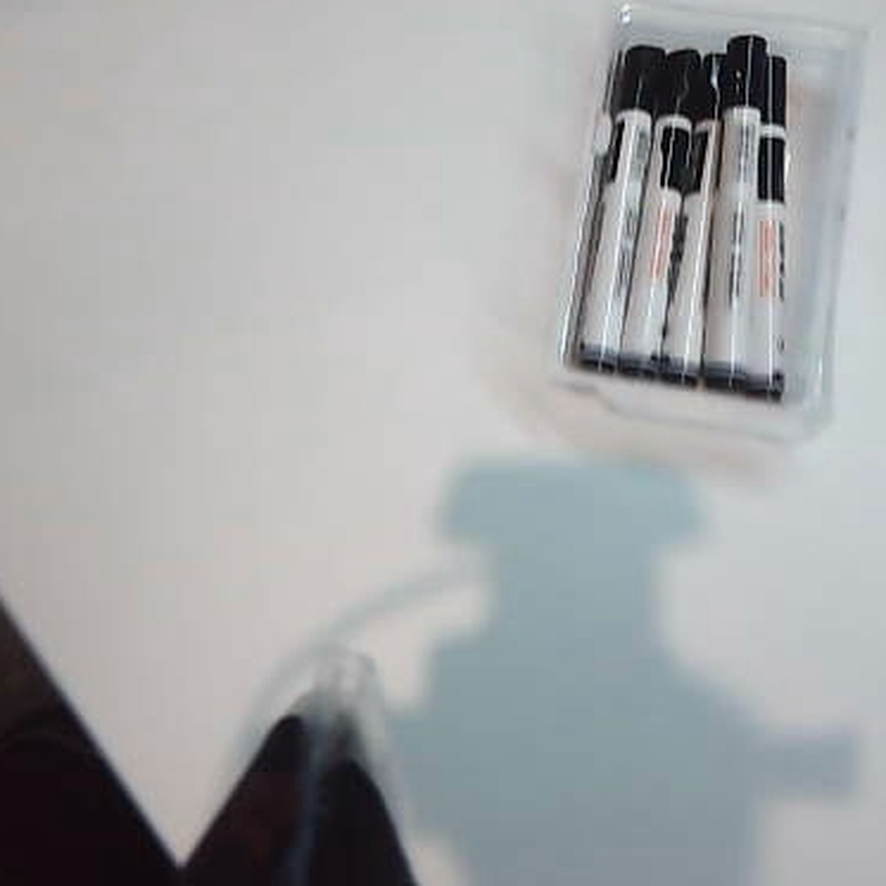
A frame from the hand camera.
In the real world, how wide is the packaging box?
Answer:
104 mm
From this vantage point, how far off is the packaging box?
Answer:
429 mm
